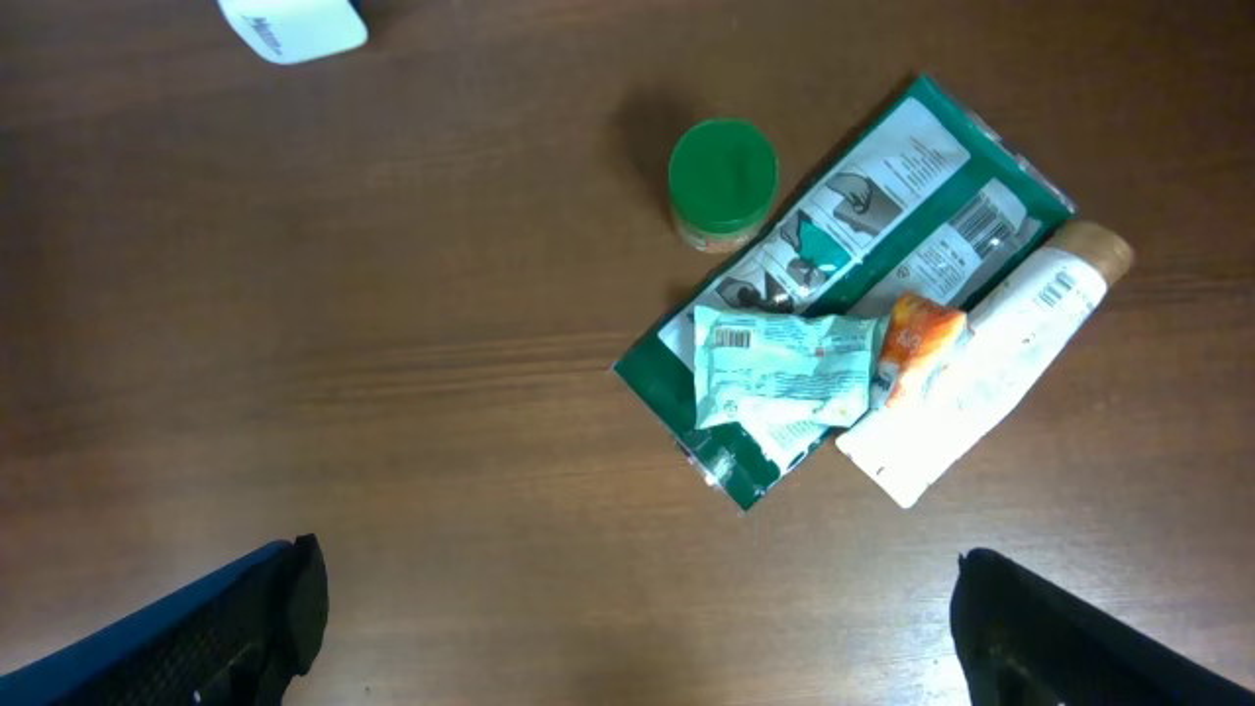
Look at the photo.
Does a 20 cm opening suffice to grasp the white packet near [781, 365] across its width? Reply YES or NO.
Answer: YES.
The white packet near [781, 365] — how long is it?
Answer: 11.1 cm.
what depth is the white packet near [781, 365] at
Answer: 41.6 cm.
